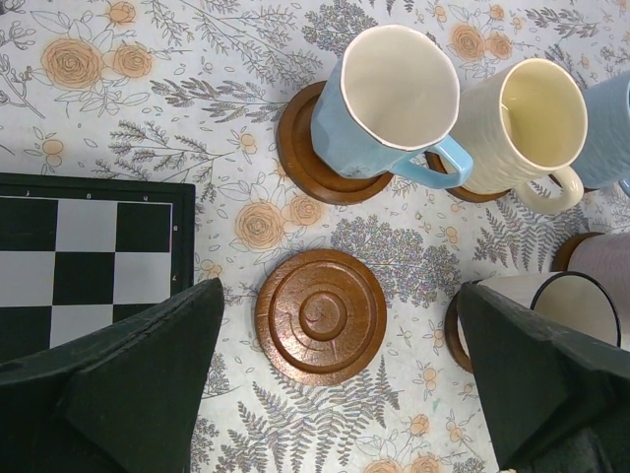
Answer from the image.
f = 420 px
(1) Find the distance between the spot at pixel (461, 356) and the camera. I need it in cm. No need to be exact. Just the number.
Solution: 37
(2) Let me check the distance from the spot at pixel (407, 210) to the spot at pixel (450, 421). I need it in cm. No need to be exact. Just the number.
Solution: 19
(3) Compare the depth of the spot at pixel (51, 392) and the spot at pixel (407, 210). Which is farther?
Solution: spot at pixel (407, 210)
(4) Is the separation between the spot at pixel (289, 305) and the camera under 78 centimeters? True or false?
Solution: True.
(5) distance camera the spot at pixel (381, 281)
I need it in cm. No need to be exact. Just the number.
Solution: 37
